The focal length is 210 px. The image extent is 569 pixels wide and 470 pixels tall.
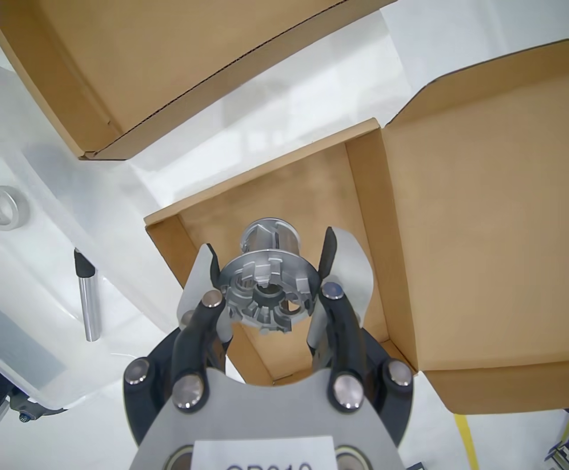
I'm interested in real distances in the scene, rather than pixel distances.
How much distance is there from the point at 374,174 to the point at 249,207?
137mm

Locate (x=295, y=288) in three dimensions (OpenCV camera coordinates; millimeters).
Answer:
(9, 27, 104)

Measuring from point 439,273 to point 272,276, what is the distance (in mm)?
192

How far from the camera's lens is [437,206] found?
0.577ft

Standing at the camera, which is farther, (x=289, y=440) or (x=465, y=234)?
(x=465, y=234)

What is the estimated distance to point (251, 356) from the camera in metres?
0.30

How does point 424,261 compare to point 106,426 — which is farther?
point 106,426

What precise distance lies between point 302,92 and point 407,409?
0.822 ft

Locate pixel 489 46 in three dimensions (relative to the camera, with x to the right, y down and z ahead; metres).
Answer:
(0.245, -0.216, 0.208)

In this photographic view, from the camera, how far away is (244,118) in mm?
218

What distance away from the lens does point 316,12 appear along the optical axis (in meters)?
0.19

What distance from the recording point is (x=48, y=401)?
331 millimetres

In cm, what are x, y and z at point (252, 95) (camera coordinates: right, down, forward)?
(-2.5, -14.0, 21.1)

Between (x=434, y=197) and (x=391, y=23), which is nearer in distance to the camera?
(x=434, y=197)

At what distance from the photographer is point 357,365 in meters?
0.07

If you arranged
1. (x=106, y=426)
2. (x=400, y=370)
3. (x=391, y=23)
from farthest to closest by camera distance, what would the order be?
(x=106, y=426) → (x=391, y=23) → (x=400, y=370)

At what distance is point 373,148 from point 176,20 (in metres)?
0.22

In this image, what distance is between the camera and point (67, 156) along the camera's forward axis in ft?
0.71

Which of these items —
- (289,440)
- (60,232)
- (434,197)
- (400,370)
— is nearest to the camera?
(289,440)

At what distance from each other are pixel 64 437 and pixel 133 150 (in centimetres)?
56.1

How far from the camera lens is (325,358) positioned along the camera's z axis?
0.08 meters

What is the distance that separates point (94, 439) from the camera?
0.37 meters

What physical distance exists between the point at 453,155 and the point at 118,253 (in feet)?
1.16
